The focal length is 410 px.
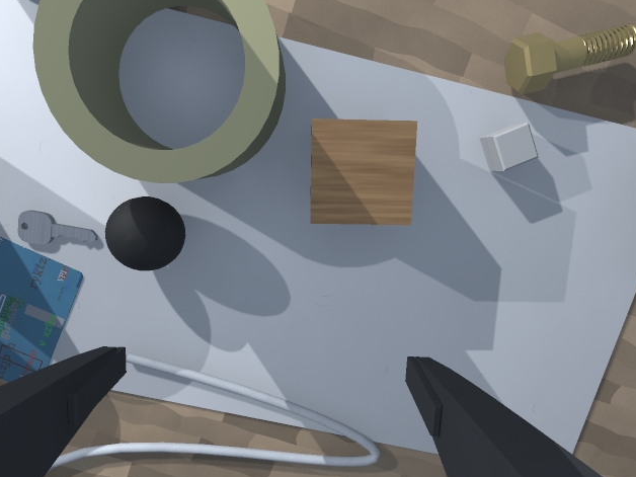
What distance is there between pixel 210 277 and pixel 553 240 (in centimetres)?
20.7

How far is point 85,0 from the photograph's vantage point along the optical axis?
6.94 inches

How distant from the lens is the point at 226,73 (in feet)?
0.743

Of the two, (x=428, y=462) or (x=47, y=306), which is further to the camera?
(x=428, y=462)

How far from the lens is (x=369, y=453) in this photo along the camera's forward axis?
275 mm

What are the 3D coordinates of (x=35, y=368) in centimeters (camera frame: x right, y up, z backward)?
(-17.5, -8.0, -25.6)

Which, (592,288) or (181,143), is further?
(592,288)

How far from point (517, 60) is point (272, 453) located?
27.0cm

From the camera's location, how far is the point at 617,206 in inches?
9.63

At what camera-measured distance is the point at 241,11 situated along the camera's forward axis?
0.177 metres

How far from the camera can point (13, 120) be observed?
0.229 meters

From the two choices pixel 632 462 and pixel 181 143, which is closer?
pixel 181 143

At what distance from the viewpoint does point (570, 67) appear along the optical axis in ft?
0.703

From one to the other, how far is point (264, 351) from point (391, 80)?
17.7 centimetres

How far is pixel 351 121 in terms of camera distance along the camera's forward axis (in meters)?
0.186

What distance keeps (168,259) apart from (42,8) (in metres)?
0.122

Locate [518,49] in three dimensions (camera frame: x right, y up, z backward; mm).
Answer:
(101, 96, -210)
